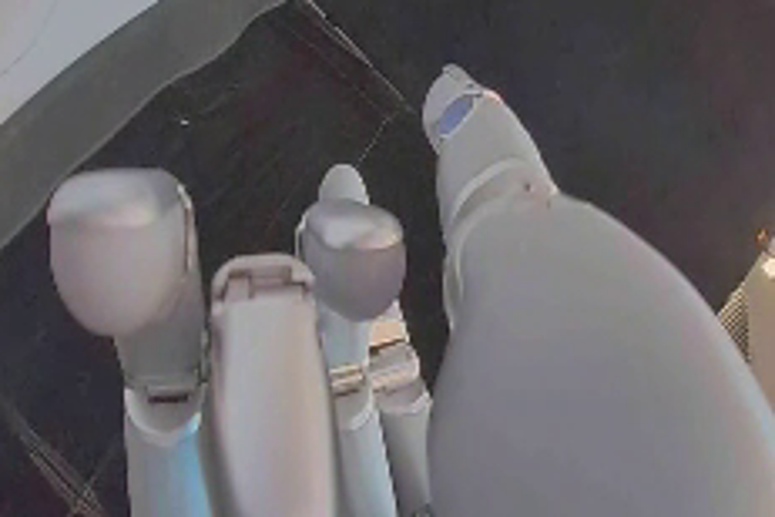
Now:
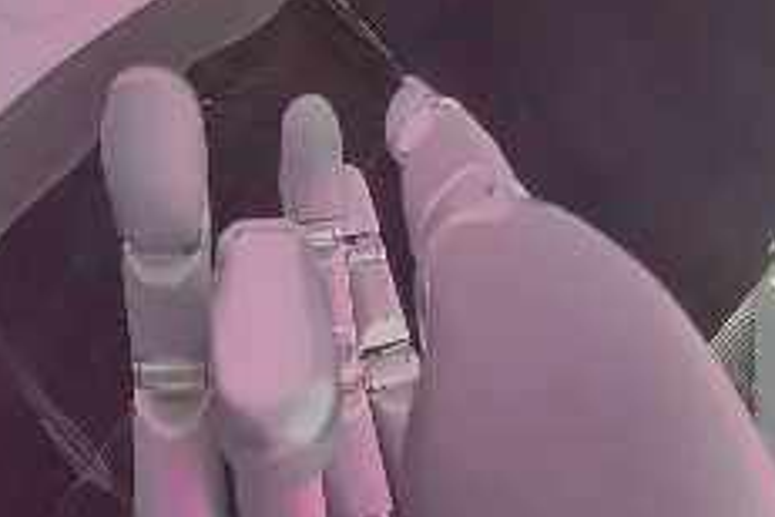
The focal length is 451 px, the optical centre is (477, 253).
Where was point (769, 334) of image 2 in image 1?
[762, 320]
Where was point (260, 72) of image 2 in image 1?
[237, 88]
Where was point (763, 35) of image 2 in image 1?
[746, 24]
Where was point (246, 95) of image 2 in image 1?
[223, 113]
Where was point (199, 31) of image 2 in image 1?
[163, 60]
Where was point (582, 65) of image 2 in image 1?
[563, 63]
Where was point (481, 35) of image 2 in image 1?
[460, 38]
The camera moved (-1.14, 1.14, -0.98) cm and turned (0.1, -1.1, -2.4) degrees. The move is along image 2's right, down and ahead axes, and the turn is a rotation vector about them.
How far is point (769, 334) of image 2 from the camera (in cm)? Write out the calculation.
In image 1: (762, 320)
Lens distortion: too large to triangulate
Estimated depth ≈ 206.6 cm
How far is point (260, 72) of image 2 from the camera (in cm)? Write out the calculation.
In image 1: (237, 88)
Lens distortion: too large to triangulate
Estimated depth ≈ 83.5 cm
